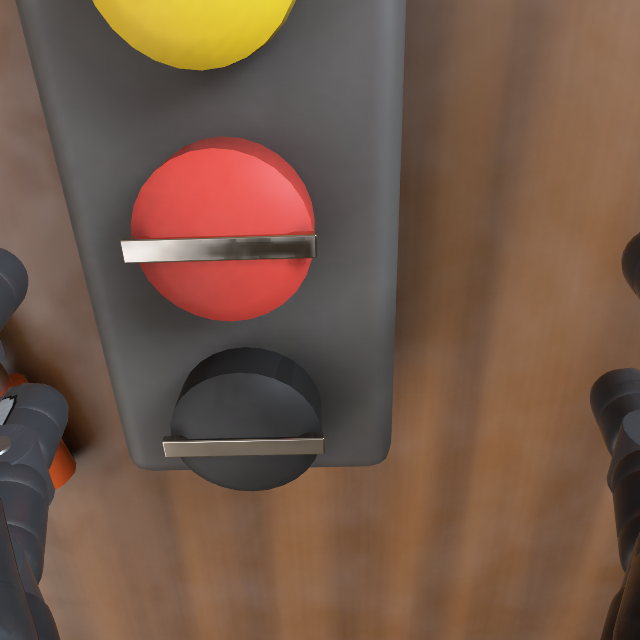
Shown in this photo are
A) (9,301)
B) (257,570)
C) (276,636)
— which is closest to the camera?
(9,301)

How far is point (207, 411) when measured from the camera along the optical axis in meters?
0.157

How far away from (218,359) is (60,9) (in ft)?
0.306

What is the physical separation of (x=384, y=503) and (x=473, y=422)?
0.062 meters

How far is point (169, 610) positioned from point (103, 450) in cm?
11.7

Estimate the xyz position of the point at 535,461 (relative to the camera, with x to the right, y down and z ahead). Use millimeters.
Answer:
(101, 66, 266)

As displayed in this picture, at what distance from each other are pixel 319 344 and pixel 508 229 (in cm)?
9.3

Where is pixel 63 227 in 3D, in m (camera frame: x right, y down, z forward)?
(-0.096, -0.035, 0.213)

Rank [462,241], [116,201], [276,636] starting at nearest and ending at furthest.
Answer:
[116,201], [462,241], [276,636]

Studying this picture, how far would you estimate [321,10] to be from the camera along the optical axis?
12.6 cm

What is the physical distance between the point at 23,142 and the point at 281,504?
0.193m

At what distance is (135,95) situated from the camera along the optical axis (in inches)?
5.31

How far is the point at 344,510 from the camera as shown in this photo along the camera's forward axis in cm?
28.2

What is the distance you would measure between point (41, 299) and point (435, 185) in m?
0.160

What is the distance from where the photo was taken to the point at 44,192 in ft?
0.680

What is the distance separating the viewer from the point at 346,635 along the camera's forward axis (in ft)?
1.082

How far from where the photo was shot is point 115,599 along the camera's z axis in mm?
316

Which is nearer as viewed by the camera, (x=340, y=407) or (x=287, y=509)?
(x=340, y=407)

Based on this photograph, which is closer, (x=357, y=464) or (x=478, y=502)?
(x=357, y=464)

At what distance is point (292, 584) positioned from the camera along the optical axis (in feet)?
1.014

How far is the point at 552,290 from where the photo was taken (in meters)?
0.225

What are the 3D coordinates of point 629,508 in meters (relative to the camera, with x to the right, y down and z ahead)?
(0.057, 0.035, 0.105)

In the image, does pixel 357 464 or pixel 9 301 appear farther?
pixel 357 464
